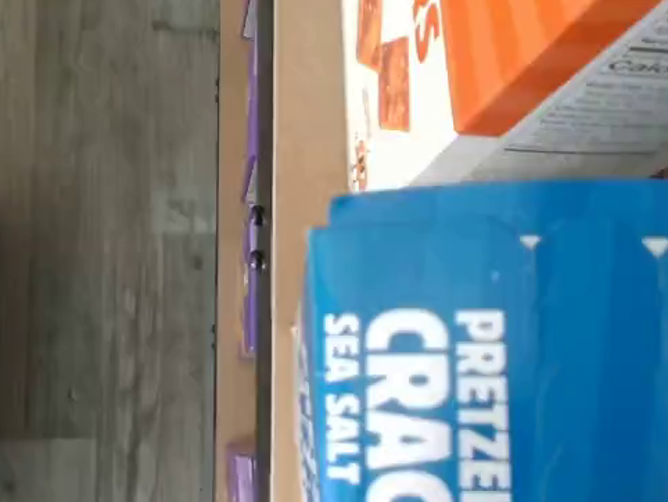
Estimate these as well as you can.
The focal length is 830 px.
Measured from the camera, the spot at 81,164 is 102.6 cm away.
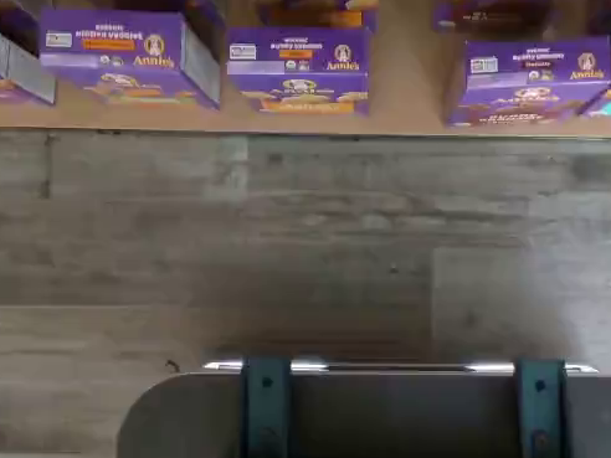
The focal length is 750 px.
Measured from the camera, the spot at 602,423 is 63.7 cm away.
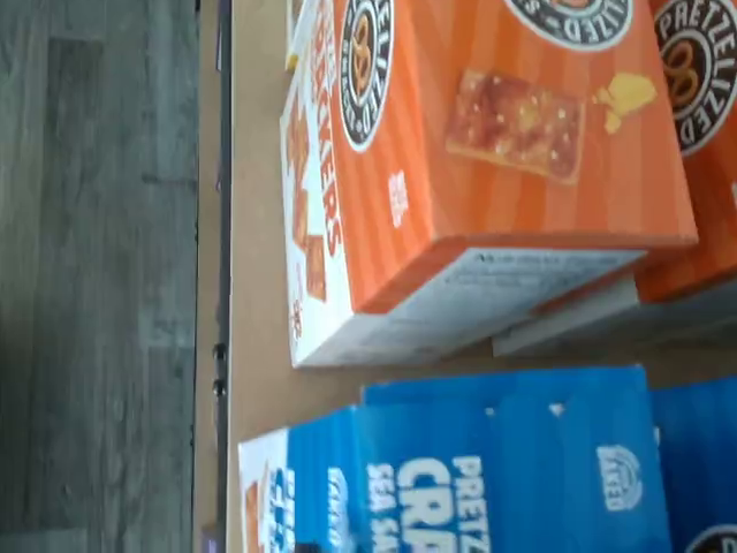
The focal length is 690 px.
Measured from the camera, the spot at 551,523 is 13.9 cm away.
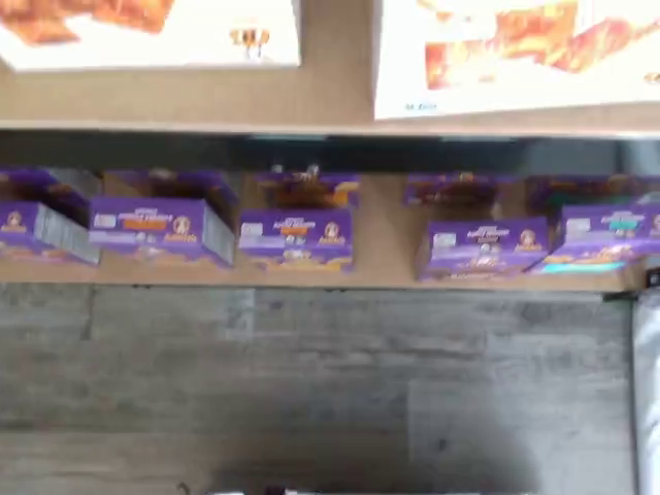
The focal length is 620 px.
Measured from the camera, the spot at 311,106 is 29.7 cm away.
